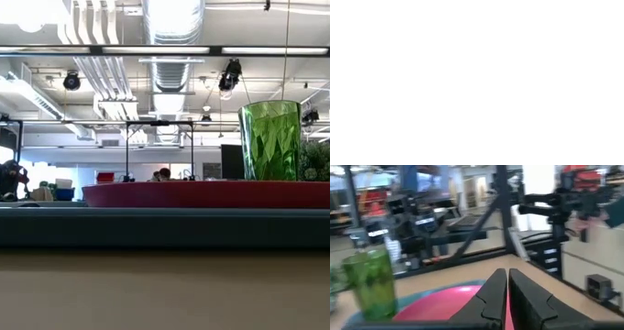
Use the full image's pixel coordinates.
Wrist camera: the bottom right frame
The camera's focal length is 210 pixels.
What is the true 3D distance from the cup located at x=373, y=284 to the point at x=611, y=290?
46.3 cm.
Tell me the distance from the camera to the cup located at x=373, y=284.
42.6 cm.
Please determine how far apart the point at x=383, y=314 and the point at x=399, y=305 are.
4.6 cm.
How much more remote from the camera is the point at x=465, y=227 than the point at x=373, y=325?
100.7 cm.
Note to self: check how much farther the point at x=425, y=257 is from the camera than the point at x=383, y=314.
30.3 cm.
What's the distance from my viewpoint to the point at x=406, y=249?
69.9 cm.
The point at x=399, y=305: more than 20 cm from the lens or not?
Yes.
